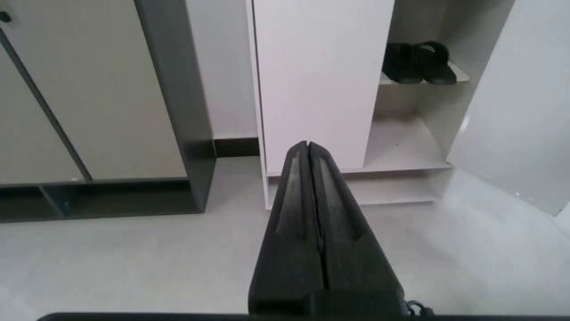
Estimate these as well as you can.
<question>What distance separates pixel 212,168 from the camera, in cm?</question>
<answer>Around 88.1 cm</answer>
<question>What distance separates pixel 417,176 from the camera, in cm?</question>
<answer>Around 80.6 cm</answer>
<question>What distance separates pixel 377,81 from the camera, in cm?</question>
<answer>Around 55.2 cm</answer>
<question>What distance separates pixel 395,259 from the camera, in cm?</question>
<answer>Around 67.2 cm</answer>
<question>What distance separates pixel 200,163 from the camera, in cm?</question>
<answer>Around 75.9 cm</answer>
